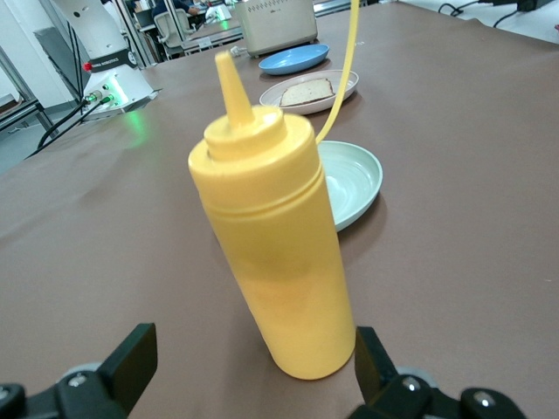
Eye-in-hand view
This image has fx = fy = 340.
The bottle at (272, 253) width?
From the image, the width of the bottle at (272, 253) is estimated at 5.9 centimetres.
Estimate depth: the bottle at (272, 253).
From the viewpoint of this photo, the bottle at (272, 253) is 15.8 centimetres away.
